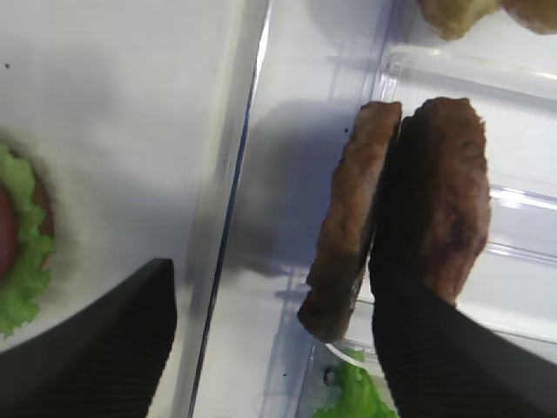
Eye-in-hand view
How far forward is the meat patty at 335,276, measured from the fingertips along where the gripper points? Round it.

About 1 cm along the axis.

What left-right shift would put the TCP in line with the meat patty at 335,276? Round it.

Looks like 2 cm to the right.

